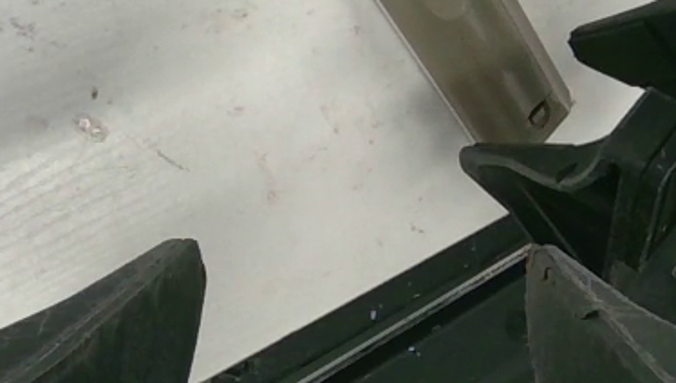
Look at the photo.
Input: Depth to point 138,210, please. Write numbers in words.
Output: Twenty-eight centimetres.
Input: Depth to point 320,322, please. Write numbers in words.
Output: Thirty-three centimetres.
Input: Depth to point 20,161, please. Write numbers in words.
Output: Twenty-six centimetres.
Input: Depth to point 71,143, please. Write numbers in words.
Output: Twenty-six centimetres.
Input: Depth to point 145,364, please. Write numbers in words.
Output: Twelve centimetres.
Input: Depth to point 20,192, please. Write numbers in words.
Output: Twenty-six centimetres.
